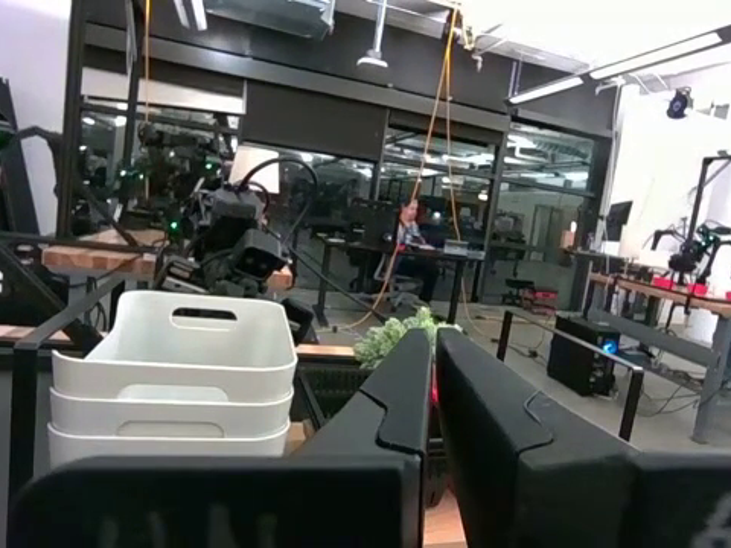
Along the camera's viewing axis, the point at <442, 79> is 14ft out.
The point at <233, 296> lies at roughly 2ft from the camera.
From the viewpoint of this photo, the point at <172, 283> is 2ft away.
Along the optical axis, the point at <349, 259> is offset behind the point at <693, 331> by 4ft.
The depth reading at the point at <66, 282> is 5ft.
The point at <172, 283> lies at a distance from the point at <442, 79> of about 14ft.
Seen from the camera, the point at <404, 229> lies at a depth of 13ft.
